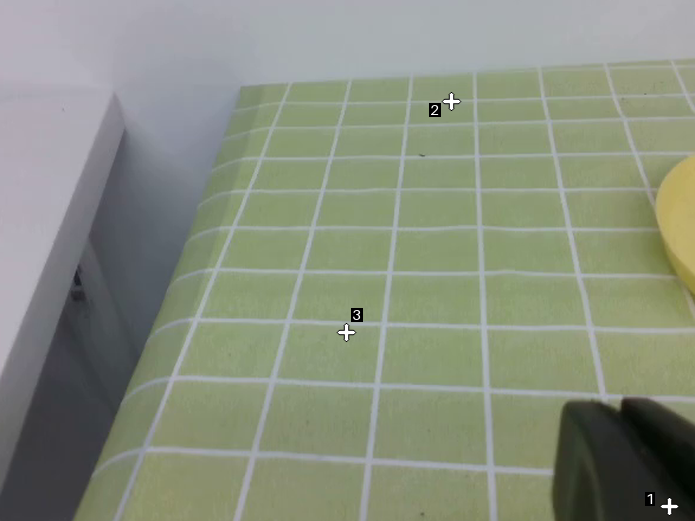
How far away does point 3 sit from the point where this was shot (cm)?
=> Measured from the camera, point 3 is 37.0 centimeters away.
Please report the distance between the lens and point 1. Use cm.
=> The camera sees point 1 at a depth of 8.0 centimeters.
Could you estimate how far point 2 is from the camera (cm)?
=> The camera's distance to point 2 comes out to 55.4 centimeters.
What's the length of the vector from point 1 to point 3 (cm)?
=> The distance separating point 1 and point 3 is roughly 29.2 centimeters.
